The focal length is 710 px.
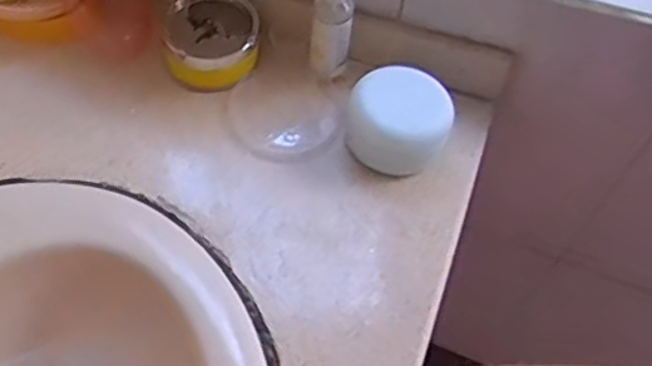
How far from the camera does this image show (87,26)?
0.714m

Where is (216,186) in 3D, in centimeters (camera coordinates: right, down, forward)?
(-10.6, 0.3, 67.8)

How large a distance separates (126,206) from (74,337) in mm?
128

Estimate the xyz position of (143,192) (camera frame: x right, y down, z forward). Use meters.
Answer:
(-0.174, 0.010, 0.663)

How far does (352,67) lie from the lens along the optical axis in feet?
2.532

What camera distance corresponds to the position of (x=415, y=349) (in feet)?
2.057

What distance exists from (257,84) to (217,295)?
225 millimetres

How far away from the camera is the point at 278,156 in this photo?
699 mm

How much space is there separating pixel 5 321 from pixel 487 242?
0.626 meters

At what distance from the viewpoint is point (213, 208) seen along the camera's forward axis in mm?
667

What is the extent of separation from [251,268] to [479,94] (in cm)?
29.0

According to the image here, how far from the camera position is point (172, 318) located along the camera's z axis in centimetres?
64.1

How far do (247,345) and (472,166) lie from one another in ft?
0.883

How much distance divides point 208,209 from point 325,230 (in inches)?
4.22

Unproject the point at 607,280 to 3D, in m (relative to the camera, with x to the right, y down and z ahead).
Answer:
(0.329, 0.111, 0.995)

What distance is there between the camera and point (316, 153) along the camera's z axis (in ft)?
2.302

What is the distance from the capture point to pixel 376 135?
0.688m

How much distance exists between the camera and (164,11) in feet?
2.398
